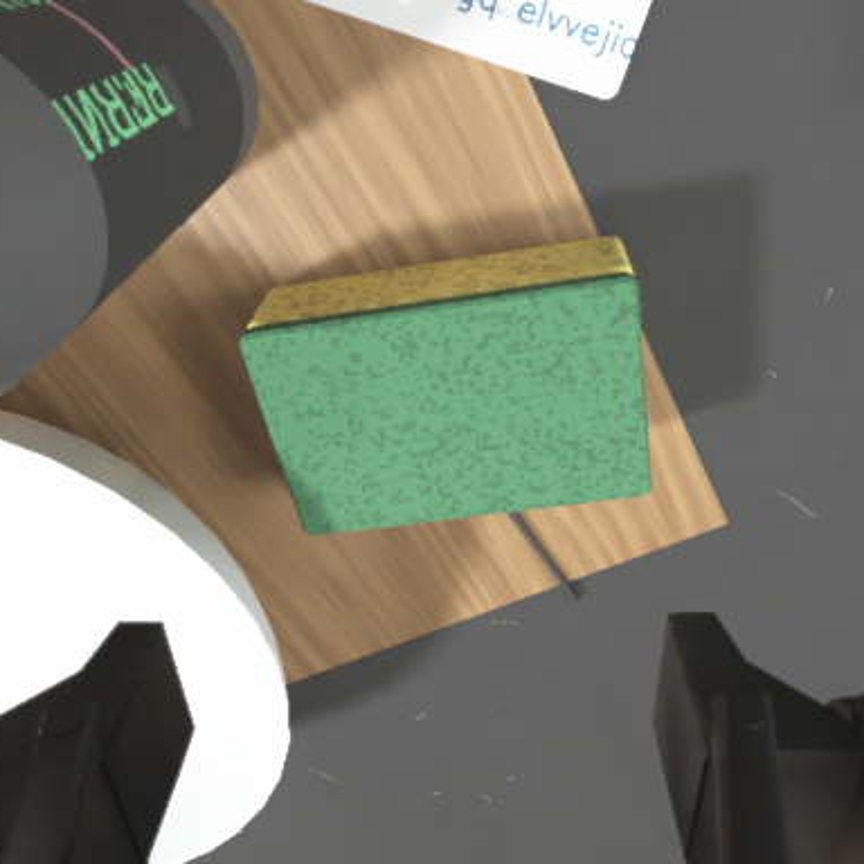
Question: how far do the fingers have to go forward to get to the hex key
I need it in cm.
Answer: 12.5

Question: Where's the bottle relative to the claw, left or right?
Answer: left

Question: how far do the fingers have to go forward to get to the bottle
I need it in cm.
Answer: 2.5

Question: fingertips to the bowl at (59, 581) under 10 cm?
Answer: Nope

